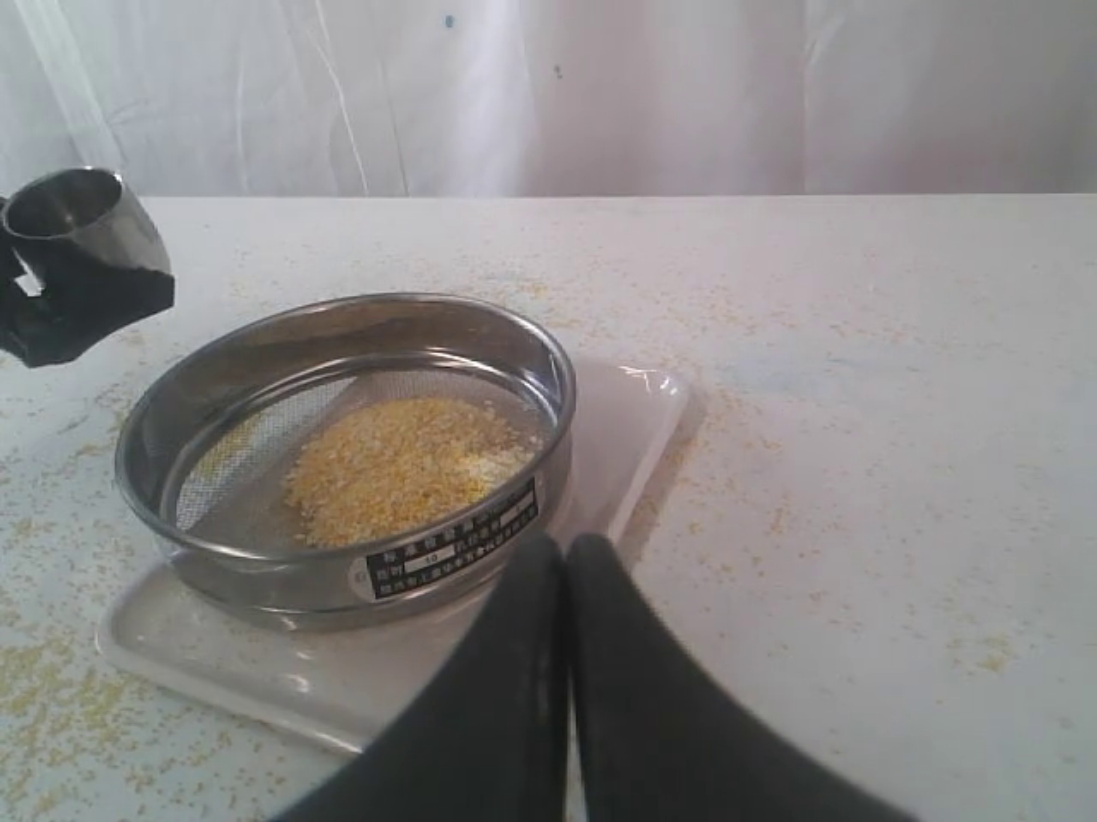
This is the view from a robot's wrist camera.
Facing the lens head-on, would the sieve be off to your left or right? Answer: Right.
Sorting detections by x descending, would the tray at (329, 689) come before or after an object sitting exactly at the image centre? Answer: After.
